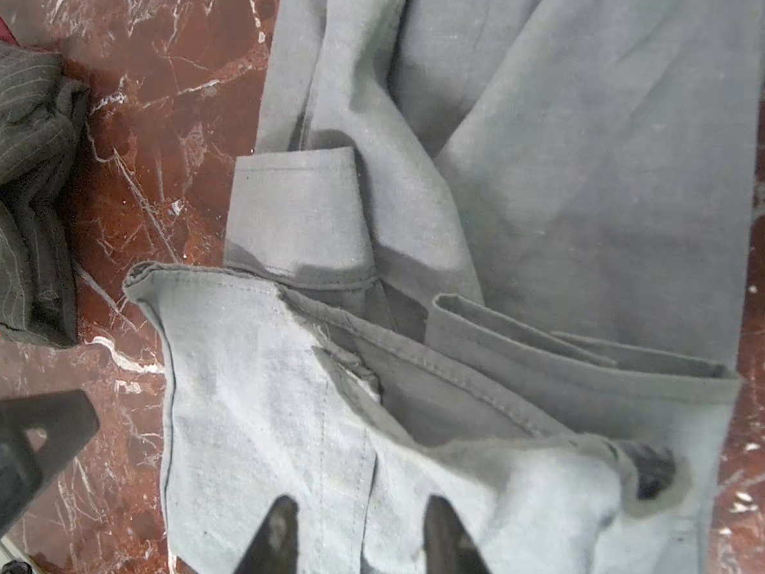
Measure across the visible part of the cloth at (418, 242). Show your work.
Physical size ≈ 20.0 cm
Edge pixels: (229, 215), (743, 289)
Apparent size = sqrt((743 - 229)^2 + (289 - 215)^2) = 519 px
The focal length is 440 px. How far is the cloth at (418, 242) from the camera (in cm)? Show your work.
Distance = focal length * physical size / apparent size = 440 * 20.0 / 519 = 17.0 cm
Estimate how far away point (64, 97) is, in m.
0.345
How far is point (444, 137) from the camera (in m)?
0.186
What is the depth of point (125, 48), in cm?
33.6
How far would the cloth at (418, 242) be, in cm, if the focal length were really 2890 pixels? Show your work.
Distance = focal length * physical size / apparent size = 2890 * 20.0 / 519 = 111.4 cm
